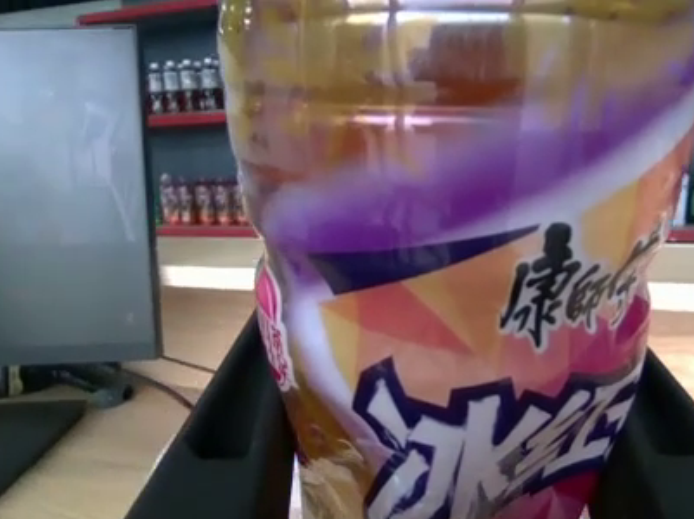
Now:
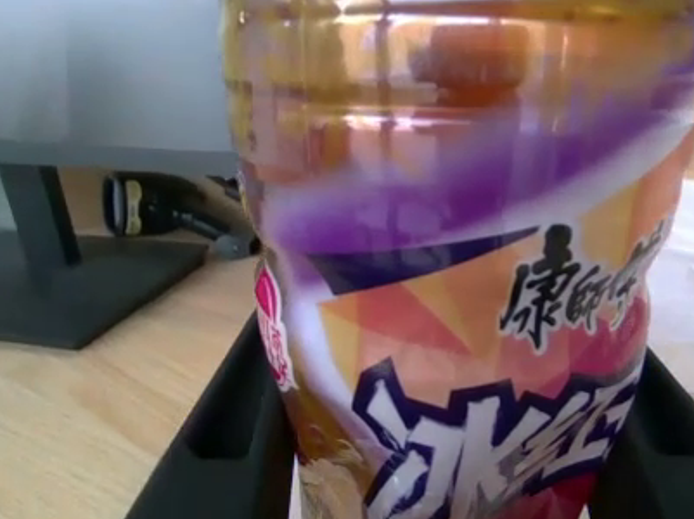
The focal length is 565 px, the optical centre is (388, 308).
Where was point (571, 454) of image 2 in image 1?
on the gripper
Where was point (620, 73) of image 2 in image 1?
on the gripper
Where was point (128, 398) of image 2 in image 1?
out of view
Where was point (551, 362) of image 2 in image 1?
on the gripper
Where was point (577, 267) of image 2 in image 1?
on the gripper
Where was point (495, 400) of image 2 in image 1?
on the gripper
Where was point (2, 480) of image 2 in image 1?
out of view
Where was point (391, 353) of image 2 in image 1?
moved
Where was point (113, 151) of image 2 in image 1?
[2, 349]
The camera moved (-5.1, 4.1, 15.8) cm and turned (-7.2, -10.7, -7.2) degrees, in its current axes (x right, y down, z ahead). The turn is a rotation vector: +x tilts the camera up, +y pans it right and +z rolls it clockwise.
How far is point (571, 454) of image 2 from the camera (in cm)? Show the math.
In image 1: it moves with the camera, so can't triangulate
Estimated depth: about 8.1 cm
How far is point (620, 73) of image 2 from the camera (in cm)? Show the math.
In image 1: it moves with the camera, so can't triangulate
Estimated depth: about 5.7 cm
